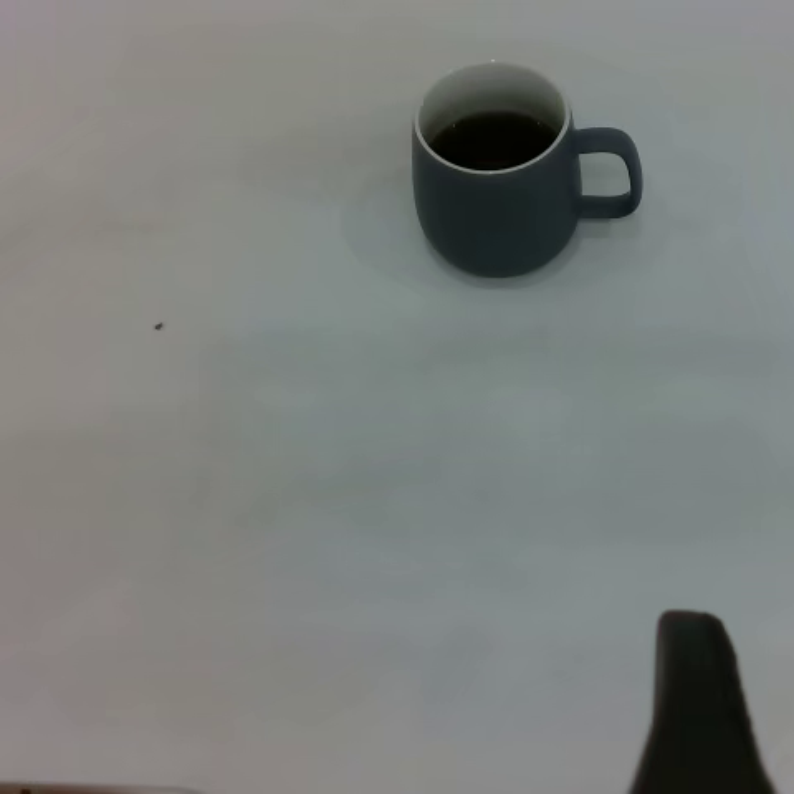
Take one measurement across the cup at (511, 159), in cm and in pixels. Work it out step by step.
Physical size ≈ 12.2 cm
Edges: (458, 69), (563, 246)
Size in the image = √((563 - 458)² + (246 - 69)²) = 206 px
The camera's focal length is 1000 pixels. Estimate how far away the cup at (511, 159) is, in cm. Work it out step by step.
Distance = focal length × physical size / size in the image = 1000 × 12.2 / 206 = 59.2 cm
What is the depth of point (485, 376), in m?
0.621
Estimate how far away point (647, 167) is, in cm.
70.6
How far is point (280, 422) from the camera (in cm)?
60.3
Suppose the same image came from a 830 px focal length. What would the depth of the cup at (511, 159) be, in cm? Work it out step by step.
Distance = focal length × physical size / size in the image = 830 × 12.2 / 206 = 49.2 cm
